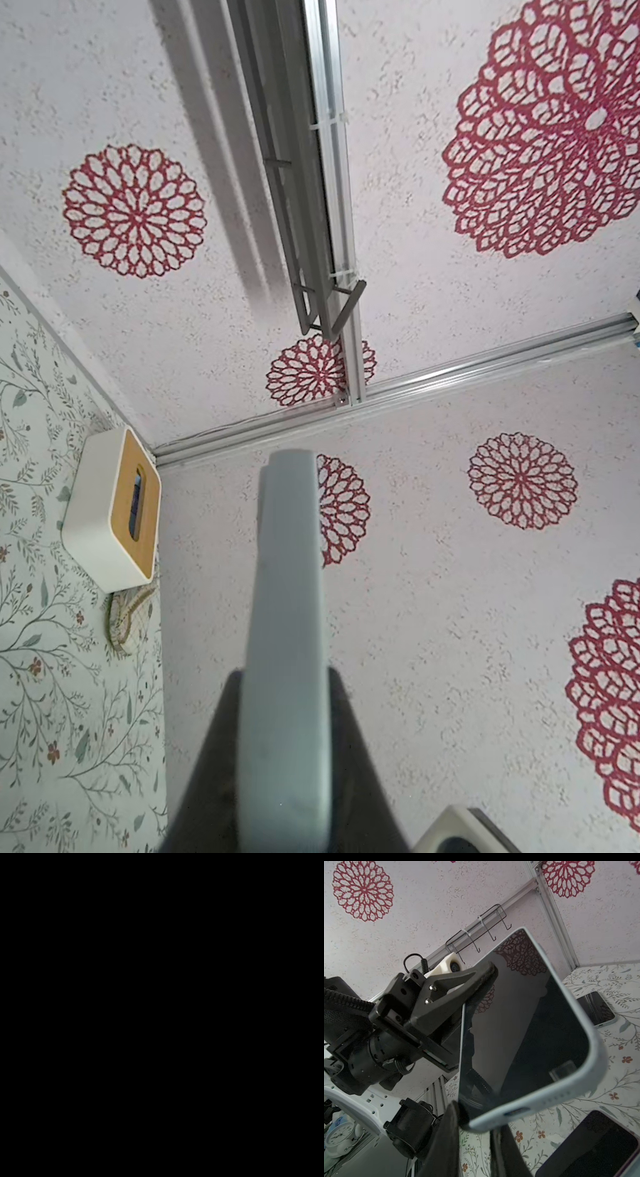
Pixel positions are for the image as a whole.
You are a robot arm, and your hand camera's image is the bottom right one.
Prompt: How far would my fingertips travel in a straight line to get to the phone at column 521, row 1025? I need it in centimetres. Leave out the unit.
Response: 5.1

